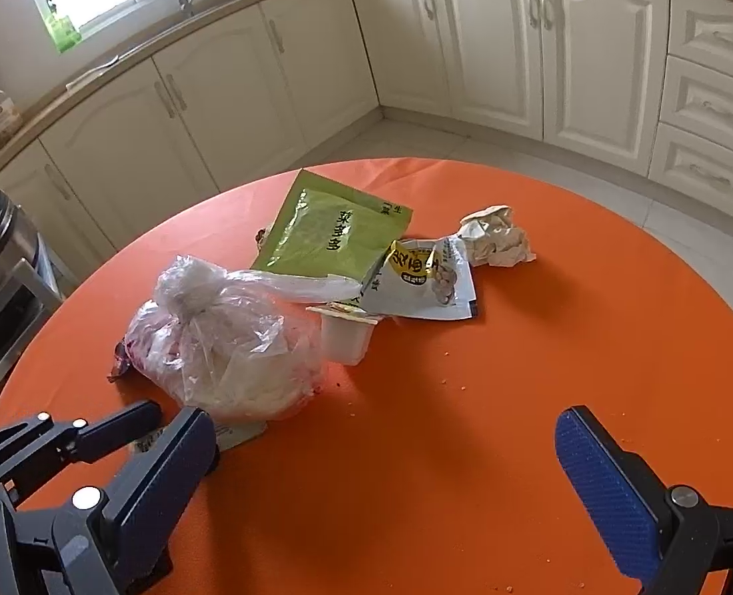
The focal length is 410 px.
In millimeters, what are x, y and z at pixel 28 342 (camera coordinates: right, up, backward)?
(-630, -86, -569)

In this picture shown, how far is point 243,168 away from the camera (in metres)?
1.501

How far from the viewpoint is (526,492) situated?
0.148m

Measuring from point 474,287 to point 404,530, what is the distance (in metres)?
0.131

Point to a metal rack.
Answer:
(0, 306)

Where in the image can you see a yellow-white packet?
(425,280)

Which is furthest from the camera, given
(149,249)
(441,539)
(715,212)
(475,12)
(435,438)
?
(475,12)

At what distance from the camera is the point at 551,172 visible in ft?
4.459

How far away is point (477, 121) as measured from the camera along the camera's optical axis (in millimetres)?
1519

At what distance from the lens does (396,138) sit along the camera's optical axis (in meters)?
1.724

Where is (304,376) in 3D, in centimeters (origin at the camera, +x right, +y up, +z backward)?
(-2.7, -3.5, -17.8)

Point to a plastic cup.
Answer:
(348, 336)

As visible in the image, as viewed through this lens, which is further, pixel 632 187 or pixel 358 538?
pixel 632 187

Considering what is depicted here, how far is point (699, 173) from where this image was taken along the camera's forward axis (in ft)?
3.134

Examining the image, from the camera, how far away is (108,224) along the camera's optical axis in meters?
1.200

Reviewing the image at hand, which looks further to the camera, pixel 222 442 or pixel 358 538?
pixel 222 442

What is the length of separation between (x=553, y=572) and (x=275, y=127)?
165.1 centimetres

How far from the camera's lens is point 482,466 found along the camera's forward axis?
160 mm

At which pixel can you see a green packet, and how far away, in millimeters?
(332, 233), 244 millimeters

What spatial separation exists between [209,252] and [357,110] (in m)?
1.663

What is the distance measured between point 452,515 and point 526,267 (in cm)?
13.9
